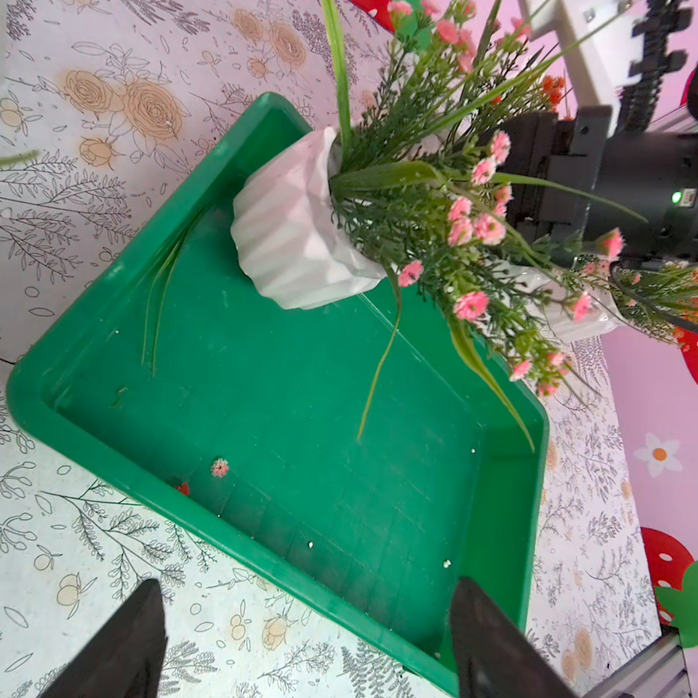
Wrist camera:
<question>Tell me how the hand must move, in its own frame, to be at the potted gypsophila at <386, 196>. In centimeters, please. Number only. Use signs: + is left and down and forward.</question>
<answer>-3.4, -5.8, +14.4</answer>
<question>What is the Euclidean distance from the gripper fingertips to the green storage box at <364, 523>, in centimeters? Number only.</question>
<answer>24.2</answer>
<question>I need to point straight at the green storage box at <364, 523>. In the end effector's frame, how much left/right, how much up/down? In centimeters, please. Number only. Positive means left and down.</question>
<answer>-3.8, +16.7</answer>
